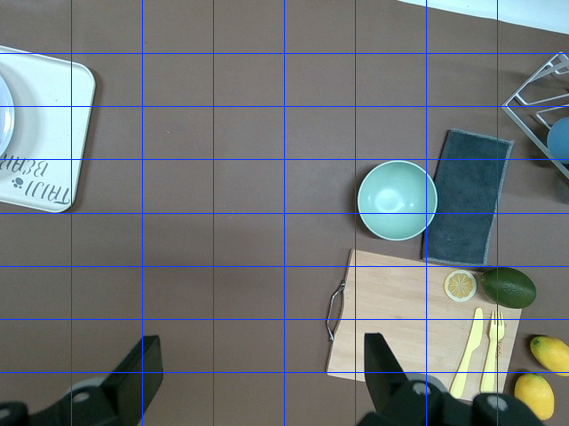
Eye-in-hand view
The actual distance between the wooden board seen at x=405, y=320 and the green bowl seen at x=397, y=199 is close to 22.0cm.
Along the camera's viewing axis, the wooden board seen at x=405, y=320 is 62.2cm out.
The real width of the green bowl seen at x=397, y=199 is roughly 13.4cm.
